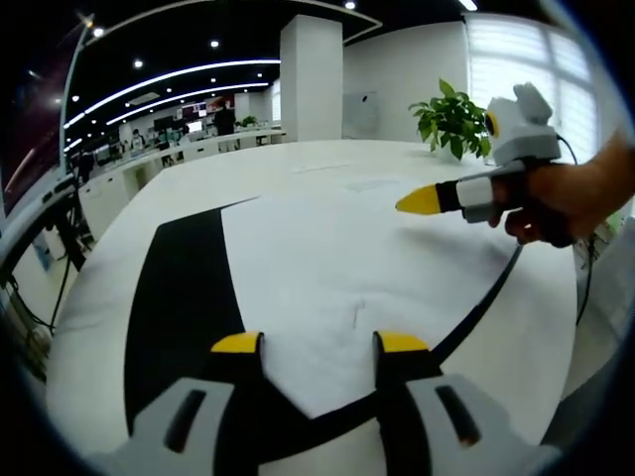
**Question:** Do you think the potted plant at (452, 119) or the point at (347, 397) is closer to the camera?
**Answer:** The point at (347, 397)

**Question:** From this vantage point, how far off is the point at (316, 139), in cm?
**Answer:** 270.5cm

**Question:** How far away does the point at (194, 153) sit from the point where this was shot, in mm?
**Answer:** 1771mm

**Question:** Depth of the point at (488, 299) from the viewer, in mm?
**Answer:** 134mm

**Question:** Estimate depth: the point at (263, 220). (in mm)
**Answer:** 252mm

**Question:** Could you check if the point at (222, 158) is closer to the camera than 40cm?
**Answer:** No

